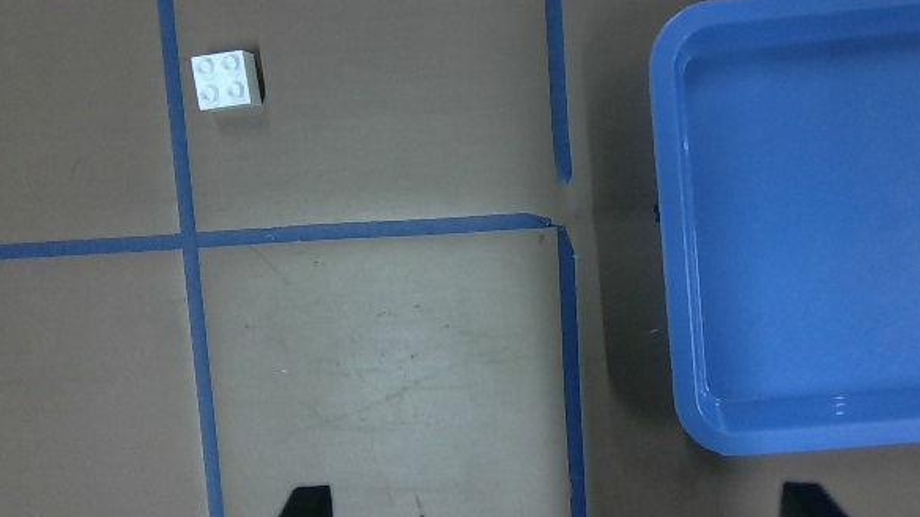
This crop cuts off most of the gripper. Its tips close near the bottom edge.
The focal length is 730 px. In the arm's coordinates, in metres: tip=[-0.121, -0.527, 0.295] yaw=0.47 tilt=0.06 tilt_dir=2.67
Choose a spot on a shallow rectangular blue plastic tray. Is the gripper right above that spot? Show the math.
Shallow rectangular blue plastic tray: at (830, 120)
Going straight down, the gripper lands at: (545, 290)
Error right in the picture ~ 0.174 m
Error up in the picture ~ 0.102 m
Picture right, in the arm's axes = (cos(yaw), sin(yaw)) = (cos(0.47), sin(0.47)) = (0.892, 0.453)
Picture up, in the arm's axes = (-sin(yaw), cos(yaw)) = (-0.453, 0.892)
Move = error right * picture right + error up * picture up = 0.174 * (0.892, 0.453) + 0.102 * (-0.453, 0.892) = (0.109, 0.170) m
Target = tip + move = (-0.121, -0.527) + (0.109, 0.170) = (-0.012, -0.357) m
Length of the move = sqrt(0.109**2 + 0.170**2) = 0.202 m
Lined up (within 0.02 m)? 0.202 >= 0.02, so no
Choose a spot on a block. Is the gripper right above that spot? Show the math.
Block: at (224, 76)
Going straight down, the gripper lands at: (545, 290)
Error right in the picture ~ -0.191 m
Error up in the picture ~ 0.136 m
Picture right, in the arm's axes = (cos(yaw), sin(yaw)) = (cos(0.47), sin(0.47)) = (0.892, 0.453)
Picture up, in the arm's axes = (-sin(yaw), cos(yaw)) = (-0.453, 0.892)
Move = error right * picture right + error up * picture up = -0.191 * (0.892, 0.453) + 0.136 * (-0.453, 0.892) = (-0.232, 0.035) m
Target = tip + move = (-0.121, -0.527) + (-0.232, 0.035) = (-0.353, -0.492) m
Length of the move = sqrt((-0.232)**2 + 0.035**2) = 0.235 m
Lined up (within 0.02 m)? 0.235 >= 0.02, so no
